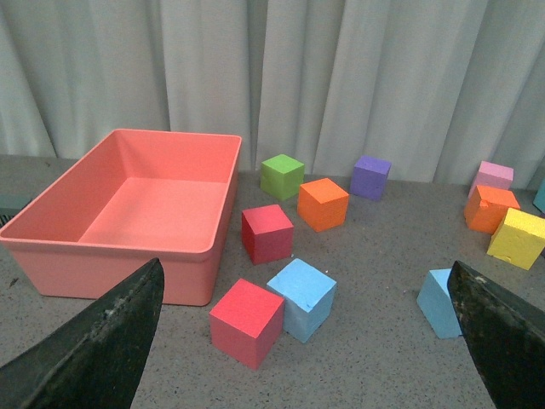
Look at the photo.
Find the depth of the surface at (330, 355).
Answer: 385 millimeters.
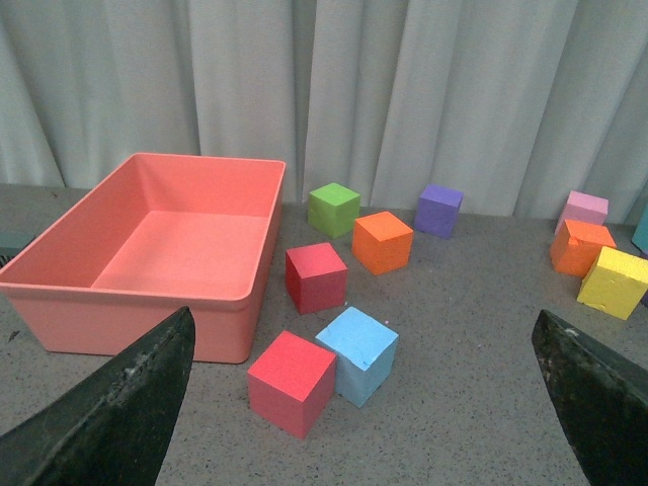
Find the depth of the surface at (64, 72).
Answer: 659 millimeters.
